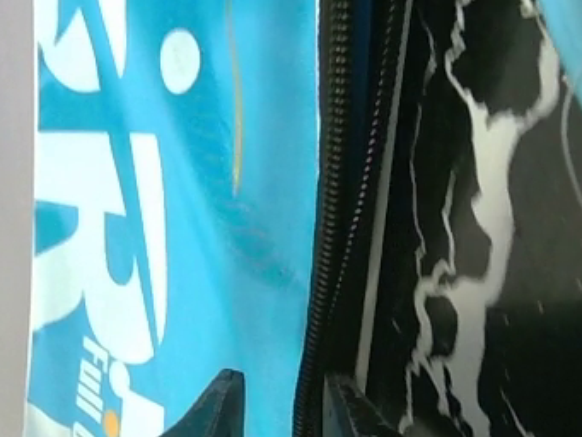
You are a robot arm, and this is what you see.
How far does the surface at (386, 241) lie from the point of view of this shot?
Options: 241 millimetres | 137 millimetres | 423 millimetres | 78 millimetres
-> 137 millimetres
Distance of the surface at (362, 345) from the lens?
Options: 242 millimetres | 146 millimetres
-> 146 millimetres
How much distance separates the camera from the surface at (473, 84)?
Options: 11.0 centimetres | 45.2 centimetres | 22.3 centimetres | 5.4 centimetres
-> 11.0 centimetres
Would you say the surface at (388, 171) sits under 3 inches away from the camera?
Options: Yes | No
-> No
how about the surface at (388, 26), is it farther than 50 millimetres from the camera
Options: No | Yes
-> Yes
